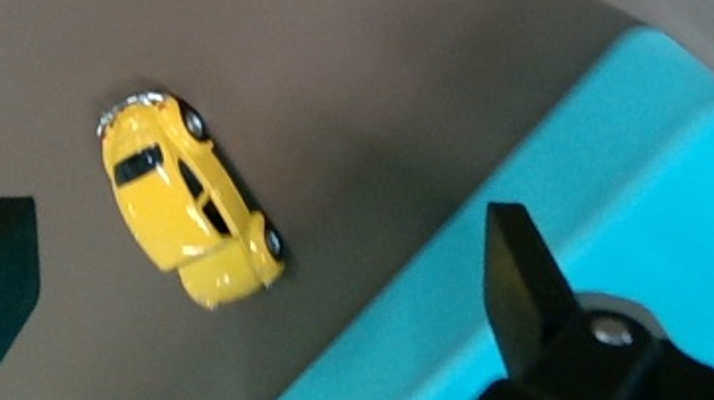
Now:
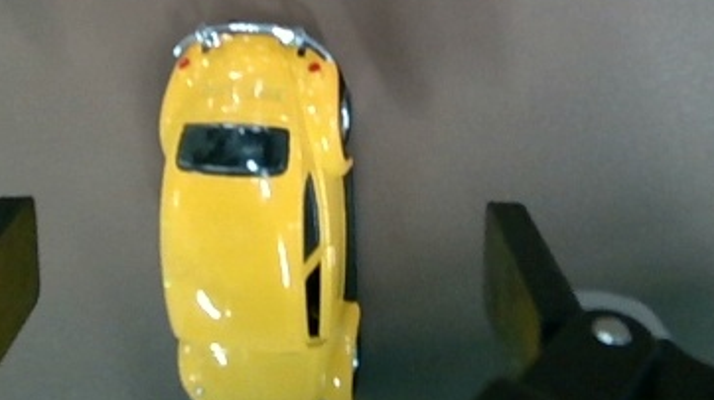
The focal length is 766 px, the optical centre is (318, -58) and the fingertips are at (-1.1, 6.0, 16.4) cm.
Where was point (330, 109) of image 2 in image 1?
[178, 124]
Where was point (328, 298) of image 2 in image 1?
[228, 213]
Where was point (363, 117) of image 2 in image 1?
[207, 115]
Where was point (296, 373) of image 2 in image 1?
[233, 260]
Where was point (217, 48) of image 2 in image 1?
[114, 120]
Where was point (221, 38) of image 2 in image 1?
[115, 114]
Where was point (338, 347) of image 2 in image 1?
[250, 237]
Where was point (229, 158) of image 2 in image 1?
[140, 170]
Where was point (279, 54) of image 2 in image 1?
[143, 110]
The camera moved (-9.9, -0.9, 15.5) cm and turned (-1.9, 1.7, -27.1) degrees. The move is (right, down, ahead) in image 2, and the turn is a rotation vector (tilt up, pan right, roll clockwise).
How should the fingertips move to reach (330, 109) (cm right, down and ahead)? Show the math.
In image 1: (178, 124)
Lens distortion: small
Without the rotation = (178, 124) rotated by (1.9, -1.7, 27.1) degrees = (94, 11)
Parallax in x = 94 - 330 = -236 px
Pixels from centre = 94 - 318 = -224 px
Depth = (focal length * move right - pixels from centre * move ahead) / parallax = (766 * (-9.9) - (-224) * 15.5) / (-236) = (-7583.4 - (-3472)) / (-236) = -4111.4 / (-236) = 17.4 cm
Right of the camera = (x - centre x) * depth / focal length = (330 - 318) * 17.4 / 766 = 0.3 cm
Down from the camera = (y - centre y) * depth / focal length = (109 - (-58)) * 17.4 / 766 = 3.8 cm
Offset = (right, down, depth) - fingertips = (0.3, 3.8, 17.4) - (-1.1, 6.0, 16.4) = (1.4, -2.2, 1.0) cm
Is that point where the fingertips would close? no
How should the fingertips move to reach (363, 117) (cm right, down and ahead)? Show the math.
In image 1: (207, 115)
Lens distortion: small
Without the rotation = (207, 115) rotated by (1.9, -1.7, 27.1) degrees = (124, 16)
Parallax in x = 124 - 363 = -239 px
Pixels from centre = 124 - 318 = -194 px
Depth = (focal length * move right - pixels from centre * move ahead) / parallax = (766 * (-9.9) - (-194) * 15.5) / (-239) = (-7583.4 - (-3007)) / (-239) = -4576.4 / (-239) = 19.1 cm
Right of the camera = (x - centre x) * depth / focal length = (363 - 318) * 19.1 / 766 = 1.1 cm
Down from the camera = (y - centre y) * depth / focal length = (117 - (-58)) * 19.1 / 766 = 4.4 cm
Offset = (right, down, depth) - fingertips = (1.1, 4.4, 19.1) - (-1.1, 6.0, 16.4) = (2.2, -1.6, 2.7) cm
Is that point where the fingertips would close? no
